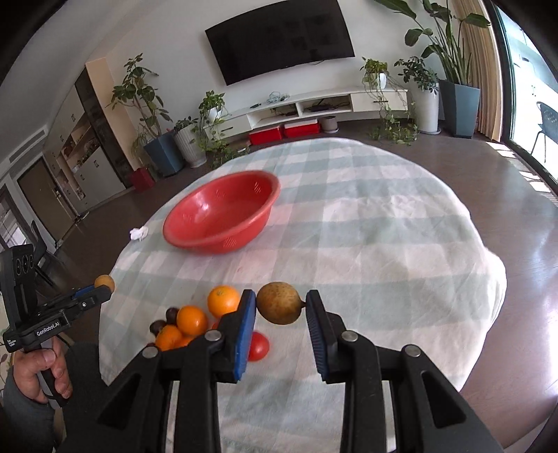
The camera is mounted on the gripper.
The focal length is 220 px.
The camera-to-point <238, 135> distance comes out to two hundred fifteen centimetres.
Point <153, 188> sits two hundred thirty-seven centimetres from the camera.
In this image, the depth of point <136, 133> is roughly two hundred thirty-two centimetres.
